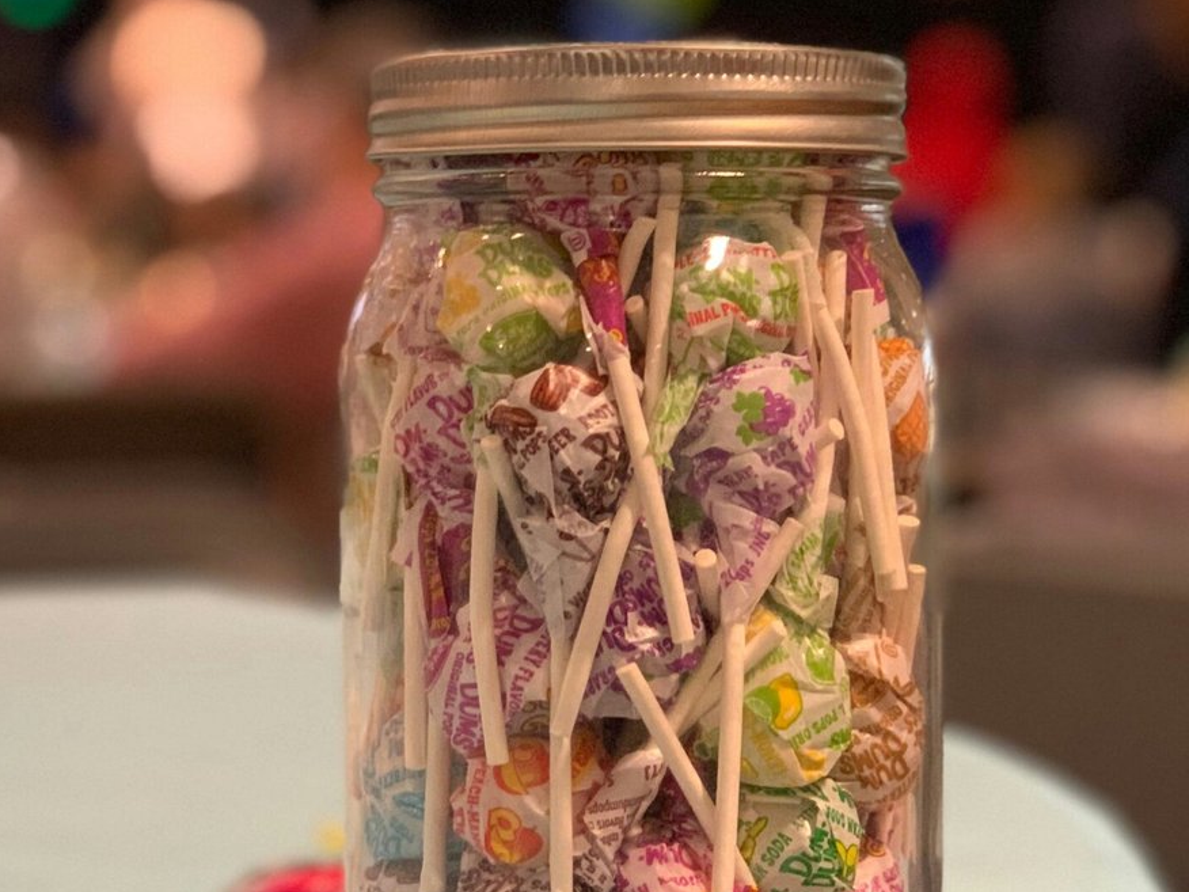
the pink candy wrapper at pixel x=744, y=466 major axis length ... 1.7 inches
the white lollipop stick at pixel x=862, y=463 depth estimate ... 24.5 inches
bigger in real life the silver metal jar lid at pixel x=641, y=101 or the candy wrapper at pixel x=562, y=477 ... the silver metal jar lid
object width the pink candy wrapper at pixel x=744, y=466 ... 0.9 inches
